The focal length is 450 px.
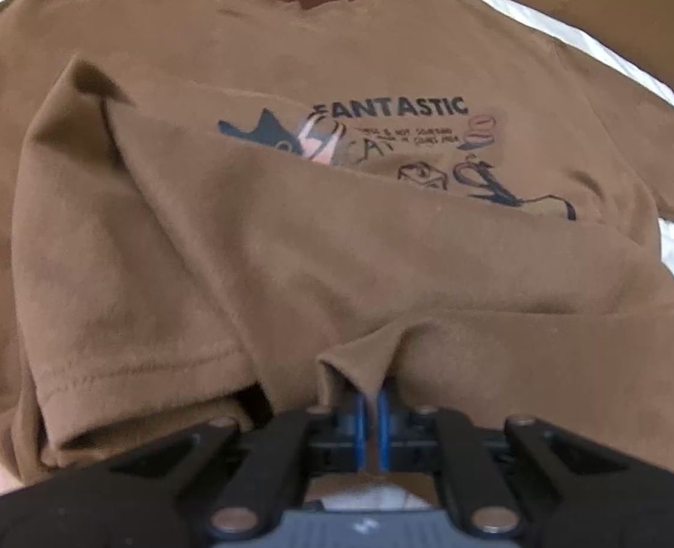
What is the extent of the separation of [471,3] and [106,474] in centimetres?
45.6

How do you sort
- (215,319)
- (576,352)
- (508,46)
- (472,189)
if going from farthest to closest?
(508,46), (472,189), (576,352), (215,319)

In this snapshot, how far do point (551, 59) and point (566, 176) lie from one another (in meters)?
0.175

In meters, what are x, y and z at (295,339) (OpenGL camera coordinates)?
(-0.014, -0.022, -0.145)

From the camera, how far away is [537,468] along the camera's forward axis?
0.068 m

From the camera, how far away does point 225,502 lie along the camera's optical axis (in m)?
0.062

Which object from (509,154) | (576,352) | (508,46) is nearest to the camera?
(576,352)

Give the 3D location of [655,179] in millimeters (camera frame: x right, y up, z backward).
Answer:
(306, 94, -339)

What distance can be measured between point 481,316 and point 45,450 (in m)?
0.176

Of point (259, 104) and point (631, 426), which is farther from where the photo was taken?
point (259, 104)

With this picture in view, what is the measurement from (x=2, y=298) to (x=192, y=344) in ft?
0.378

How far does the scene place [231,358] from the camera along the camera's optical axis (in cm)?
13.6

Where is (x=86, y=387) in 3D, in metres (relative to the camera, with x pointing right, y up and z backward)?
(-0.067, -0.029, -0.101)

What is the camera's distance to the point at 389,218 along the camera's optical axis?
0.560ft

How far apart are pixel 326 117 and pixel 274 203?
108mm

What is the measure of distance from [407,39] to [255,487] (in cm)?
33.3

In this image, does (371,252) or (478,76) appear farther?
(478,76)

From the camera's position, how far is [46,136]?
0.404 feet

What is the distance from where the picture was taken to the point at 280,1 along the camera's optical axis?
0.282 meters

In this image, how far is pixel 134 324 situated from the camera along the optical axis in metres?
0.119

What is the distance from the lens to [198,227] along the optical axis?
0.143 meters

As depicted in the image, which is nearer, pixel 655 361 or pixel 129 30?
pixel 655 361

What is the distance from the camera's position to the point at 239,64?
0.824 ft
